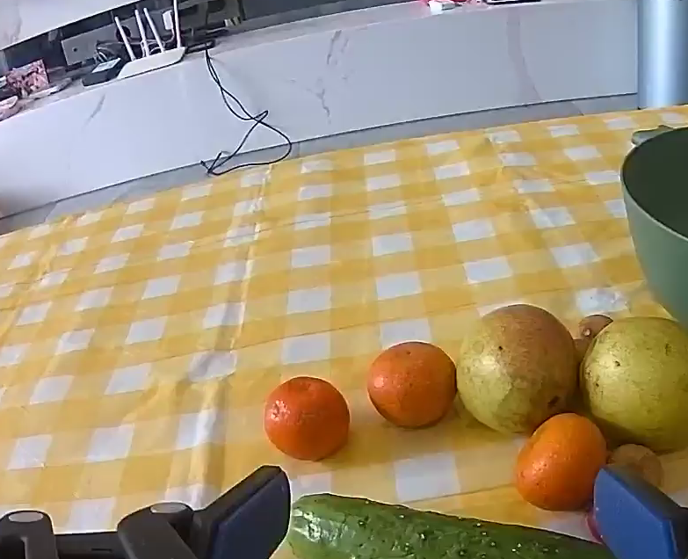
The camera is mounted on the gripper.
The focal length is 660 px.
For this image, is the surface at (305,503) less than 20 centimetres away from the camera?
No
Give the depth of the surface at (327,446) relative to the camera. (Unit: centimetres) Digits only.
32.7
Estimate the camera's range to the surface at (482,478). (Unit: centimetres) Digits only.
30.2
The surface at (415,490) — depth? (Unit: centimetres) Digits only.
30.5
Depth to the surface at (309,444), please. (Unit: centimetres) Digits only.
32.3
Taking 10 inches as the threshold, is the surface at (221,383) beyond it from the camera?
Yes
